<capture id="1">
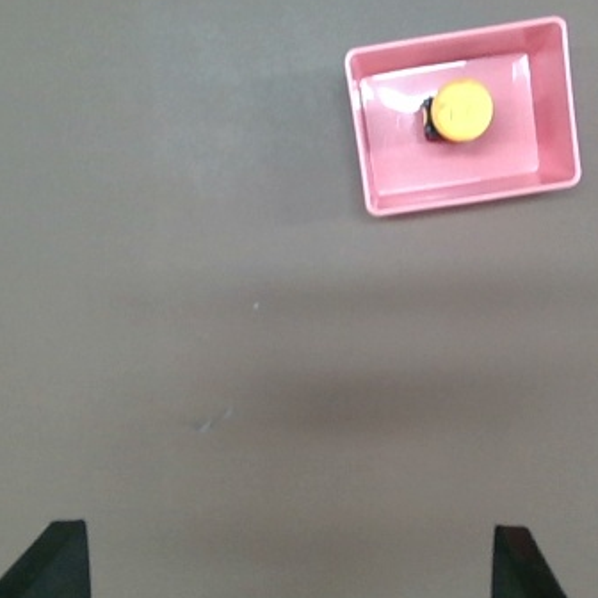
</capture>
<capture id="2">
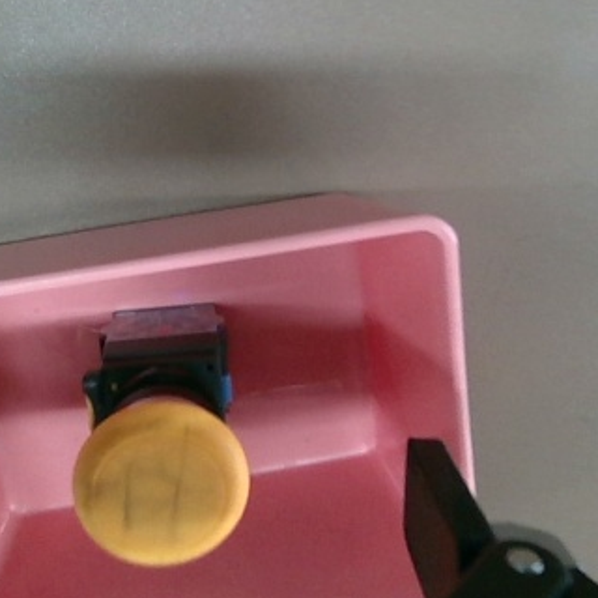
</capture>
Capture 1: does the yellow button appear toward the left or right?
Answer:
right
